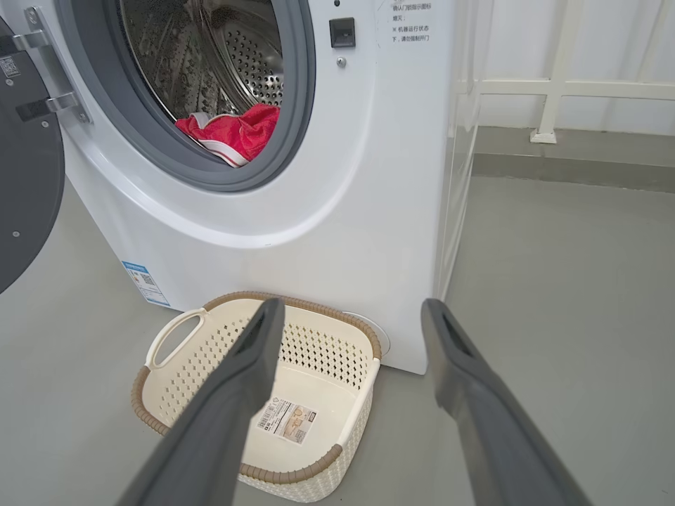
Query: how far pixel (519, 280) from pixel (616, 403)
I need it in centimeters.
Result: approx. 29.0 centimeters
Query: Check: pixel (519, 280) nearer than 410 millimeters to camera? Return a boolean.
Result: false
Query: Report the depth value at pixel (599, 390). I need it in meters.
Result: approx. 0.498 meters
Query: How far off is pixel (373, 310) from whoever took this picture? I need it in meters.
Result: approx. 0.482 meters
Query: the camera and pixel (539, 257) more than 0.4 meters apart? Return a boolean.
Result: true
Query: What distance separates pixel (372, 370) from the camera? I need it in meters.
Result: approx. 0.397 meters
